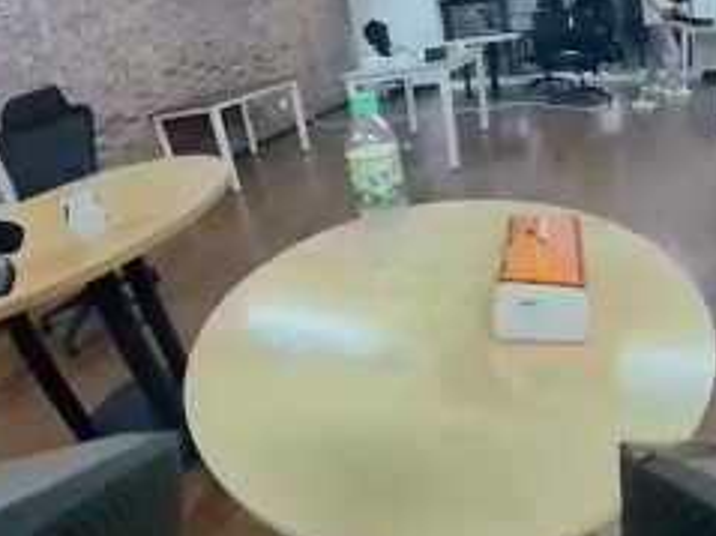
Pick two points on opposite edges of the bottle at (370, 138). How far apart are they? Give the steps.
Actual size ≈ 13.2 cm
Edge pixels: (364, 92), (381, 208)
Apparent size = √((381 − 364)² + (208 − 92)²) = 117 px
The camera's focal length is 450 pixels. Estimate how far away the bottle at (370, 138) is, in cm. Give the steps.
Distance = focal length × actual size ÷ apparent size = 450 × 13.2 ÷ 117 = 50.8 cm
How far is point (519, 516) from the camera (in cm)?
27.2
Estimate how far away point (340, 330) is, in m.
0.506
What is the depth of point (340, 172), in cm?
360.2
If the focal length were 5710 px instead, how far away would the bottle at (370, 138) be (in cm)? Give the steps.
Distance = focal length × actual size ÷ apparent size = 5710 × 13.2 ÷ 117 = 644.2 cm
